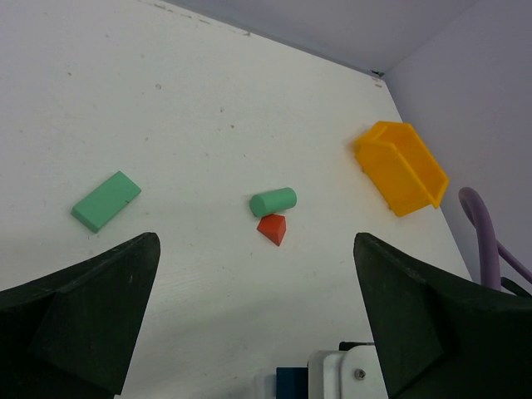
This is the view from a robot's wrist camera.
1. If the photo were flipped vertically, which side would the mint green block seen at [117, 191] be on, left or right?
left
2. Seen from the camera, does reaching the red block seen at [272, 226] from its left put the hand between the mint green block seen at [117, 191] and the red block seen at [272, 226]?
yes
